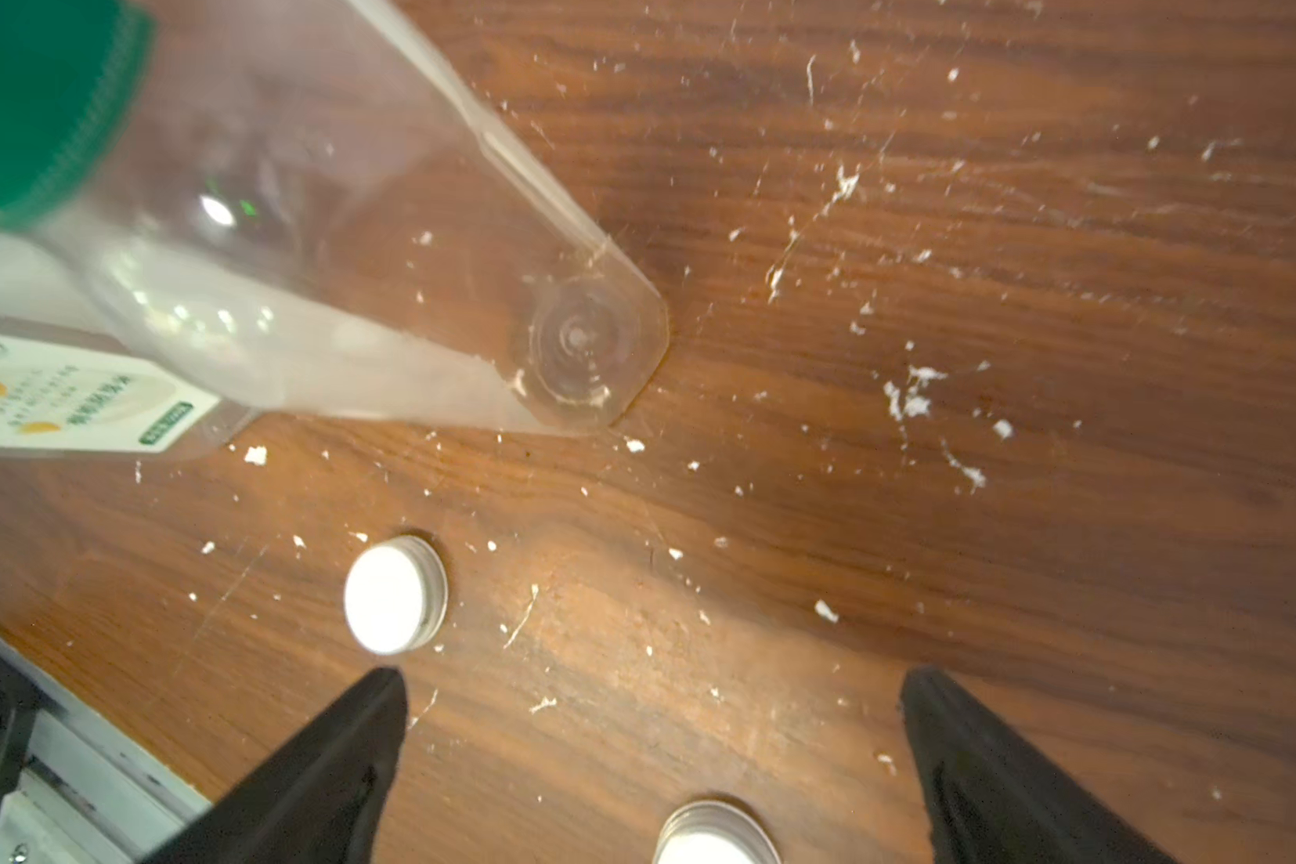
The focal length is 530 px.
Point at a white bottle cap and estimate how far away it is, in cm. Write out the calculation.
Position in the image: (395, 584)
Endpoints: (345, 613), (446, 578)
Span in pixels = √((446 - 345)² + (613 - 578)²) = 107 px
Actual span ≈ 4.1 cm
Distance = focal length × actual span / span in pixels = 530 × 4.1 / 107 = 20.3 cm
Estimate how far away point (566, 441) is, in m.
0.201
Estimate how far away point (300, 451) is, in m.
0.243
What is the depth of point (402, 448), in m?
0.226
